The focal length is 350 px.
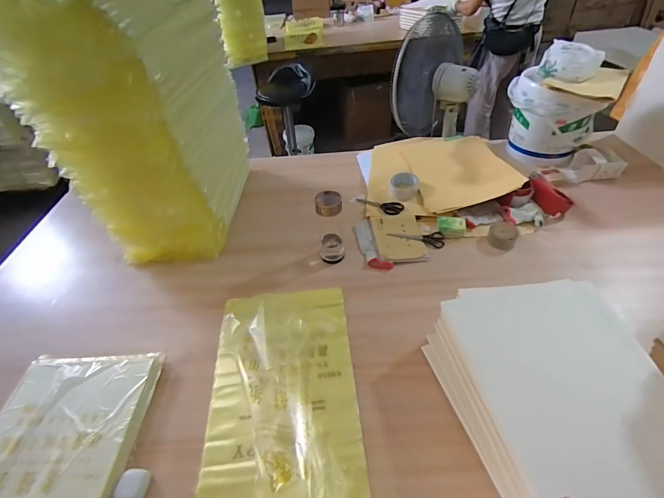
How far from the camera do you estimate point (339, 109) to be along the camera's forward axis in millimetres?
2506

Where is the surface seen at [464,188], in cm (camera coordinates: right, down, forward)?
(39.9, -18.4, 104.2)

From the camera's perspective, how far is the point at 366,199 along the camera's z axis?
1099mm

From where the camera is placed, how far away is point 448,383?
2.165 ft

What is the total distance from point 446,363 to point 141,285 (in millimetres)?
891

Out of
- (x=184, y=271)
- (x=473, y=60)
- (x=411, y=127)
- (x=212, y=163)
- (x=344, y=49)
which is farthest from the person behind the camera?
(x=344, y=49)

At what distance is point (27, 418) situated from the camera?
675mm

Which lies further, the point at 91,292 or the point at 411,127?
the point at 411,127

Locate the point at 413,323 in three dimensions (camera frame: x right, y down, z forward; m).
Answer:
(0.186, 0.169, 0.787)

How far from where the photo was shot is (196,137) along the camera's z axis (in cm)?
83.9

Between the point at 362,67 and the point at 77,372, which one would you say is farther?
the point at 362,67

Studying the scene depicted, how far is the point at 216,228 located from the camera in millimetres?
949

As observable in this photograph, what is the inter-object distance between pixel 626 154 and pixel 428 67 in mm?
717

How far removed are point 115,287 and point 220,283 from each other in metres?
0.321

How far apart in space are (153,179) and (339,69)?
1.816m

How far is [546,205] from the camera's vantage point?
3.194 feet

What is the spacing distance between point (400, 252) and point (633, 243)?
0.580 metres

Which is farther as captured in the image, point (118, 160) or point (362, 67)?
point (362, 67)

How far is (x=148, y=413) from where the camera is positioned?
2.213ft

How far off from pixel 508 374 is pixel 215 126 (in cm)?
88.9

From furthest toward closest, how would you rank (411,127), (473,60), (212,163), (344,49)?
1. (344,49)
2. (473,60)
3. (411,127)
4. (212,163)

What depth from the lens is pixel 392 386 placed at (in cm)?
68.2

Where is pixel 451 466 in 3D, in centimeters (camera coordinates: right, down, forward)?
(20.1, 36.7, 58.3)
